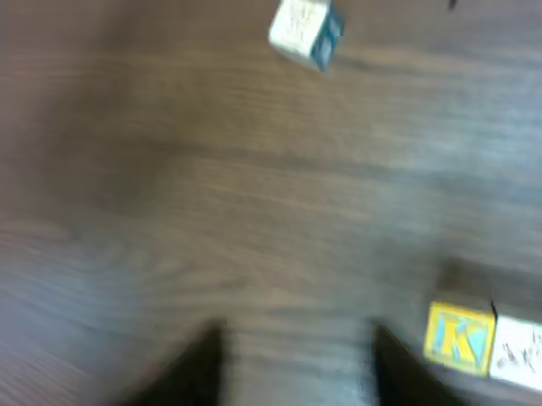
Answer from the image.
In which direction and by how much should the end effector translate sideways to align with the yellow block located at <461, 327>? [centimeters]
Right by 8.1 centimeters
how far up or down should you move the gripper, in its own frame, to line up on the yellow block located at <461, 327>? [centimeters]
Down by 5.9 centimeters
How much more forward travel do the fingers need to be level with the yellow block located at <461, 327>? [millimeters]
66 millimeters
